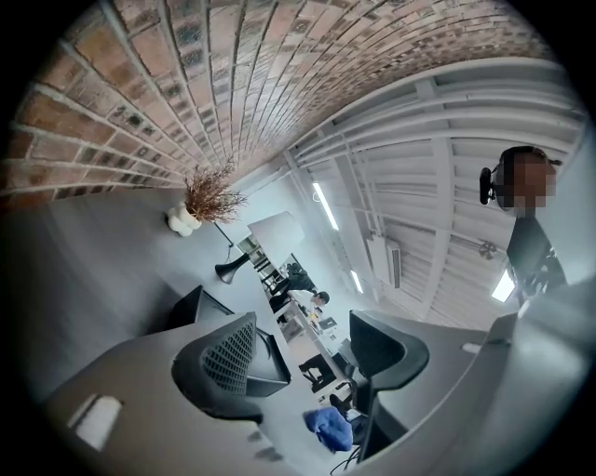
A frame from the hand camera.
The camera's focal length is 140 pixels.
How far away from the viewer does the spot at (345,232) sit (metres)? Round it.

Somewhere near 3.78 metres.

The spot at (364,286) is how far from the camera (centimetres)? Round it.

Roughly 461 centimetres.

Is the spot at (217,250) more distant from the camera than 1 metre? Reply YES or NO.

NO

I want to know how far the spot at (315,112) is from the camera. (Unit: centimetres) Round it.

I'd say 100 centimetres.

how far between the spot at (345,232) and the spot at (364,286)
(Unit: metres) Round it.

Around 2.27 metres.

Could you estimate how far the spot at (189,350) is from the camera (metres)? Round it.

0.05 metres.

